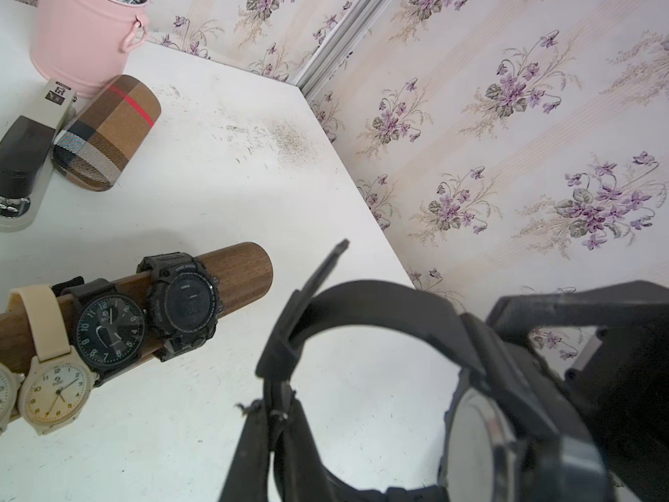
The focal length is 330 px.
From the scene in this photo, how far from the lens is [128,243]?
0.950 ft

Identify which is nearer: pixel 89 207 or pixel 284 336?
pixel 284 336

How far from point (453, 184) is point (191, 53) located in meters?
0.550

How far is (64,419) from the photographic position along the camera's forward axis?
0.151 m

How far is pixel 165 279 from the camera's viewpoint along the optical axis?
19.6 centimetres

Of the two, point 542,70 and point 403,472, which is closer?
point 403,472

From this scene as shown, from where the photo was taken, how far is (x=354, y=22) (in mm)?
701

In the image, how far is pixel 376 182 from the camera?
2.499 feet

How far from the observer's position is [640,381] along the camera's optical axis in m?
0.145

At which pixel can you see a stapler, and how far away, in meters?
(18, 164), 0.194 meters

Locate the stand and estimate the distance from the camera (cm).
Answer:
[234, 271], 26.4 cm

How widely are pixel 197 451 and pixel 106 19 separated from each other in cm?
37.8

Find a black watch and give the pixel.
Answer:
(474, 448)

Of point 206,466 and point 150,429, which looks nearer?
point 150,429

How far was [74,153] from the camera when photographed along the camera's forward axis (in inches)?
10.01

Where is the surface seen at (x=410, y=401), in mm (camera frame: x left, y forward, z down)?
(-99, 496, 195)

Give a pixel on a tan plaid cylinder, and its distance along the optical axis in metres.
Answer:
[110, 129], 0.286 metres

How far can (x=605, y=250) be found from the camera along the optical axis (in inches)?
23.21

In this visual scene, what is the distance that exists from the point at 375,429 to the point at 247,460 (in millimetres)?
389

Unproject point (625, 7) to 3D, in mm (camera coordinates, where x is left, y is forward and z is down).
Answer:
(-404, 527, -327)

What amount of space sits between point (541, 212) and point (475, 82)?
24.3 centimetres
